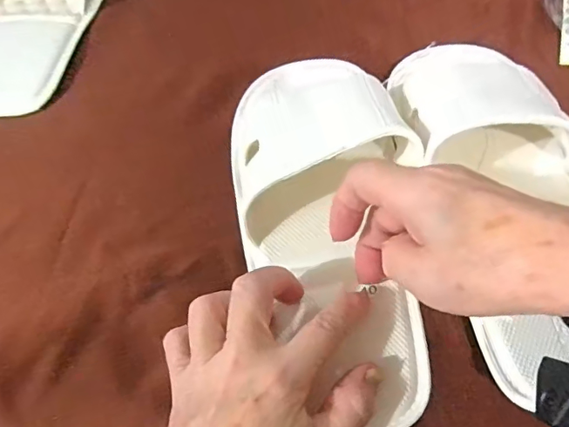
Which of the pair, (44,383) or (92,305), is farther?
(92,305)

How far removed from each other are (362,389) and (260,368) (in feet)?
0.17

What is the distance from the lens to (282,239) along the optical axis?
31.6cm

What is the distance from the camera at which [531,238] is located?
0.19m

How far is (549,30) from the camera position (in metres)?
0.42

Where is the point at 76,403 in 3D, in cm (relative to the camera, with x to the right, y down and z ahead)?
(-12.1, 11.2, 28.0)

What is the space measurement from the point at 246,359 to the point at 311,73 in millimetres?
220

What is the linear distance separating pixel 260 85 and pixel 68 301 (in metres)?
0.20

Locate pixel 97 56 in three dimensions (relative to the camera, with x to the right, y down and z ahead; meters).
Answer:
(-0.160, -0.129, 0.470)

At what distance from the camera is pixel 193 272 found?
0.33 meters

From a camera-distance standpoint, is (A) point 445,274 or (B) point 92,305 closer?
(A) point 445,274

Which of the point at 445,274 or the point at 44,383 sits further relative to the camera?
the point at 44,383

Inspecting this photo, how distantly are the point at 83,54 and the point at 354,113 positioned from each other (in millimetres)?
278

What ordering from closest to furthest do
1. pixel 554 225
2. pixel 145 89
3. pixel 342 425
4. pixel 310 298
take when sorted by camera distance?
pixel 554 225
pixel 342 425
pixel 310 298
pixel 145 89

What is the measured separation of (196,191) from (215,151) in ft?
0.12

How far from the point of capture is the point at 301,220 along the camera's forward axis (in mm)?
324

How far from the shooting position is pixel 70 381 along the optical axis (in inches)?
11.38

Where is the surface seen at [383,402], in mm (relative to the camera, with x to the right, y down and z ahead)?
(52, 100, 245)

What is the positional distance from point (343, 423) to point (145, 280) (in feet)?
0.55

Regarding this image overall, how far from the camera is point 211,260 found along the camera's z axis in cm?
33.2

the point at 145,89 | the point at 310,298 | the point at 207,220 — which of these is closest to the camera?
the point at 310,298

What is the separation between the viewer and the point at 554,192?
31.5cm

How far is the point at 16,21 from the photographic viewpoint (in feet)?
1.62
